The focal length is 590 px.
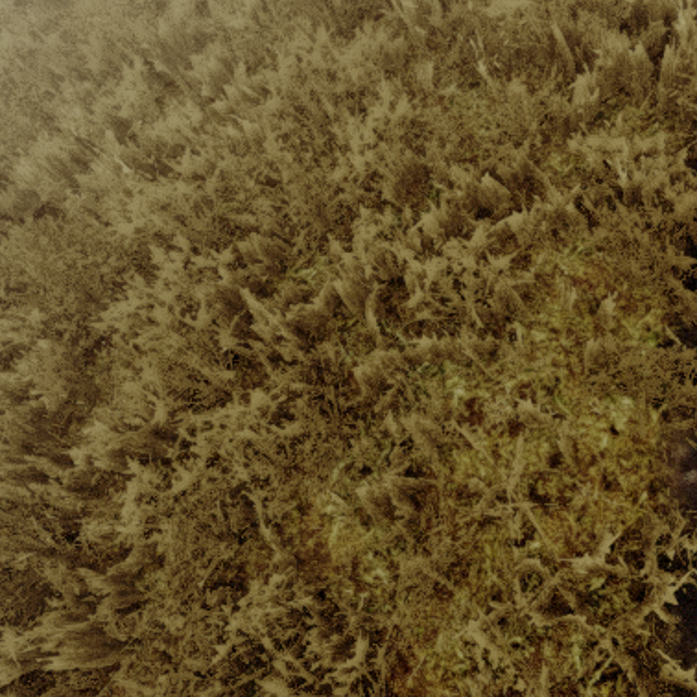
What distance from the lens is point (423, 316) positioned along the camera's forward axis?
2912mm

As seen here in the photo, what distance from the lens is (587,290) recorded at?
2.89 meters

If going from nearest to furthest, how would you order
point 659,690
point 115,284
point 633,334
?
point 659,690 → point 633,334 → point 115,284

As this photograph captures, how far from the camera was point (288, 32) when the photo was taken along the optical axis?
409 centimetres

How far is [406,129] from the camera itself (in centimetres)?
338

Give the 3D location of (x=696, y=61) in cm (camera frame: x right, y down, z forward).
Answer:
(177, -146, 268)

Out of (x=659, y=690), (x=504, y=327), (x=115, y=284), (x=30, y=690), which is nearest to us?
(x=659, y=690)

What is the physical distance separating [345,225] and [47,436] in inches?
88.0

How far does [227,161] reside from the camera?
373cm

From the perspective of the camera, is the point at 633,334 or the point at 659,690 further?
the point at 633,334

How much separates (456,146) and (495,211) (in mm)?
527

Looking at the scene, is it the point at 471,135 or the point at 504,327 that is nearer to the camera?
the point at 504,327

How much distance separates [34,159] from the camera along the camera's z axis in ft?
14.4

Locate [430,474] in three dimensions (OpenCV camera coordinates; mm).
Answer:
(417, 601, 2917)

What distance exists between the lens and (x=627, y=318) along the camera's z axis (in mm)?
2766

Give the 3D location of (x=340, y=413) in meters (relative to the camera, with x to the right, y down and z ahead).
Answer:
(-0.02, 0.33, 3.22)

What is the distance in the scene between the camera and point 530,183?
323 cm

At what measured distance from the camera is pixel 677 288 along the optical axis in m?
2.45

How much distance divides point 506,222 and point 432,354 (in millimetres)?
874

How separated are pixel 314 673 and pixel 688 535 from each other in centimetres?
170

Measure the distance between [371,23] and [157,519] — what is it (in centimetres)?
359

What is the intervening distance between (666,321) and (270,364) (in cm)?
203

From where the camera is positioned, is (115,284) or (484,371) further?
(115,284)
